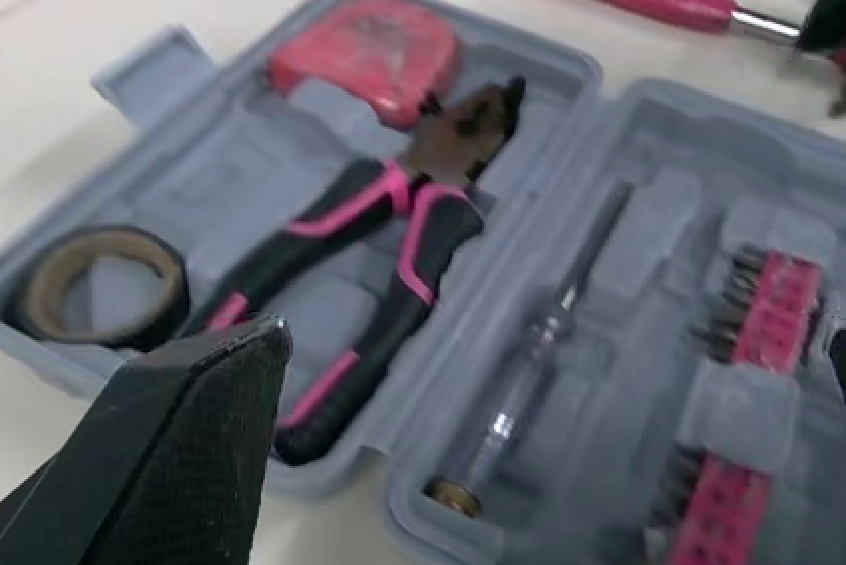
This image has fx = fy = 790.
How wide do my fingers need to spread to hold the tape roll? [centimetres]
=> Somewhere near 4.5 centimetres.
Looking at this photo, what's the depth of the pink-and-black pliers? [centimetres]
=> 25.8 centimetres, roughly.
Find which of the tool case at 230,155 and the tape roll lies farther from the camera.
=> The tool case, I'd say.
